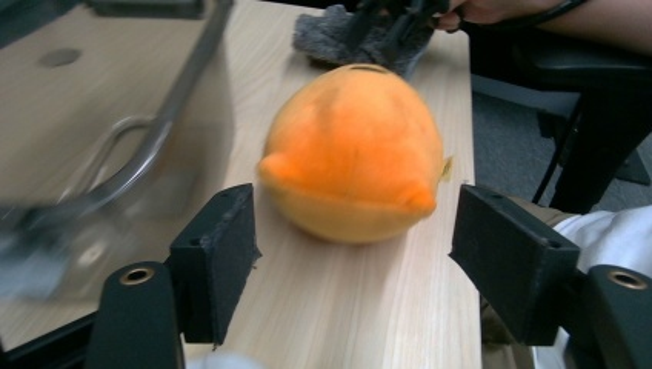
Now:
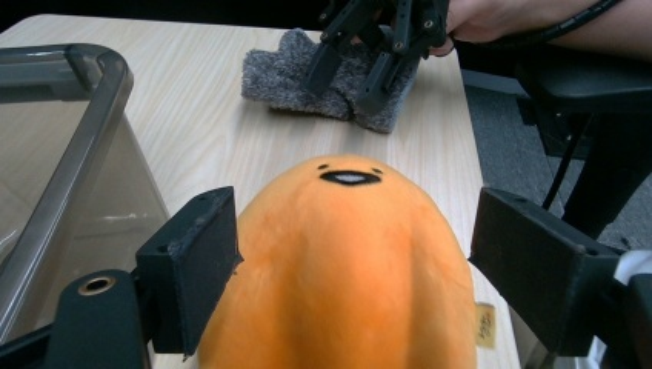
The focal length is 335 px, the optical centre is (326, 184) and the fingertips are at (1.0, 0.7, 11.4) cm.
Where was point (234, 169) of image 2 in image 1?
[279, 101]
